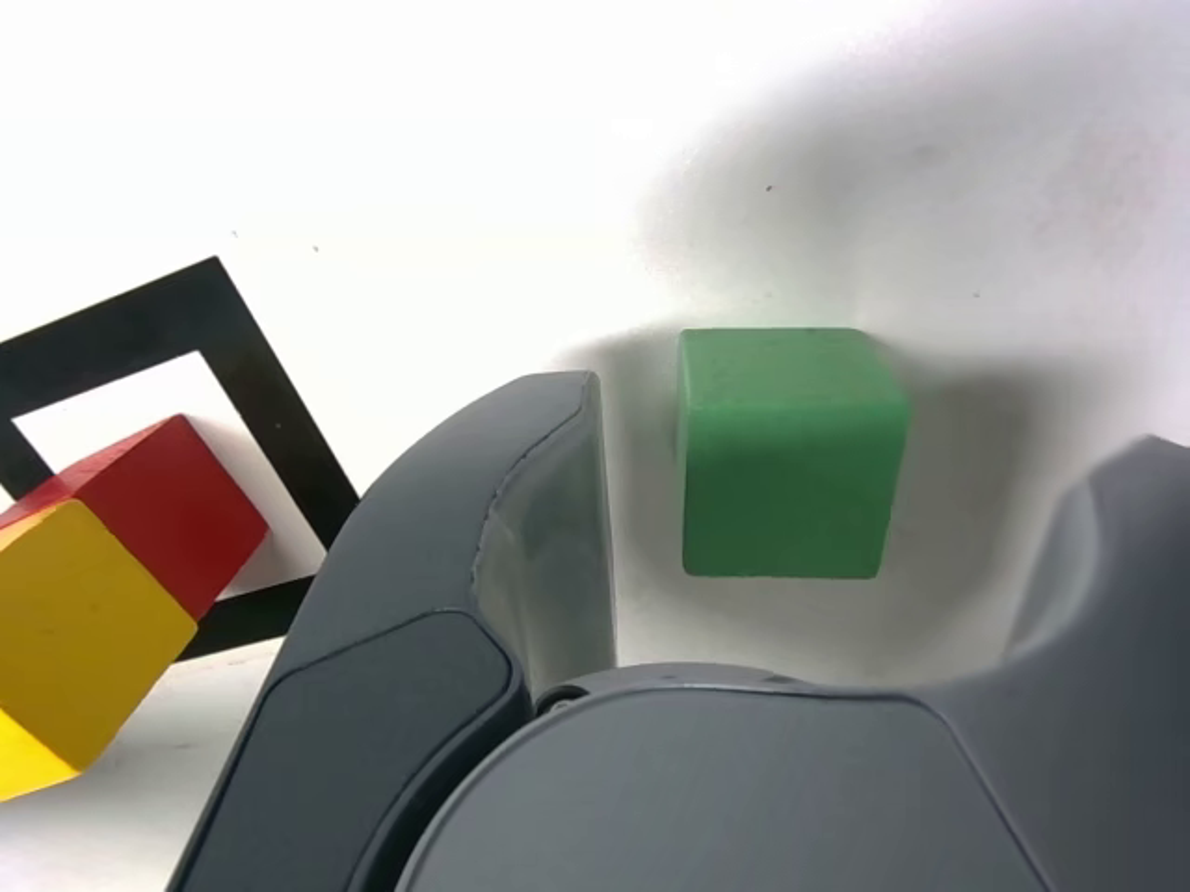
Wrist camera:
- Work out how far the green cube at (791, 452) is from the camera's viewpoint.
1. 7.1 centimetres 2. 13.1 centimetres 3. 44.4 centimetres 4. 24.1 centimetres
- 2
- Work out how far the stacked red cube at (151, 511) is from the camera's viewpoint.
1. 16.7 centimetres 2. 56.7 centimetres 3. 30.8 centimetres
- 1
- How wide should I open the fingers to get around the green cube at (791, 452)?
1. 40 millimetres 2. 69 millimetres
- 1
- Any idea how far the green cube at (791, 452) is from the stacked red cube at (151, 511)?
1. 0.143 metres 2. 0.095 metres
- 1
